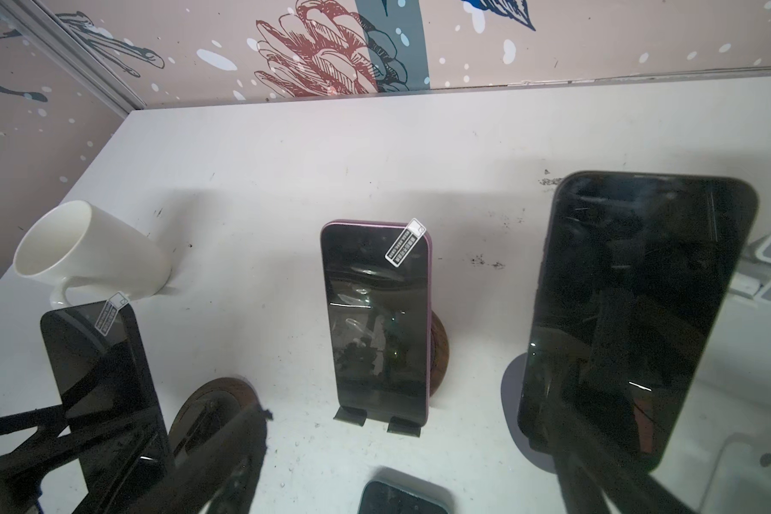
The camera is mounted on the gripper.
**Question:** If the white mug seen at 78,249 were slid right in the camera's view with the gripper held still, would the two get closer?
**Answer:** yes

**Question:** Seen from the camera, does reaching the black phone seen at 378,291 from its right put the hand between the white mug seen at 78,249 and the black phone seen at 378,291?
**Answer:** no

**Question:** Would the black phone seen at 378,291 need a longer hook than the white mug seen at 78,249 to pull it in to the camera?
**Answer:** no

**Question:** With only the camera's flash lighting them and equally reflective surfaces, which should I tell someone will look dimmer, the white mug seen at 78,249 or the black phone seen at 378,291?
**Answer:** the white mug

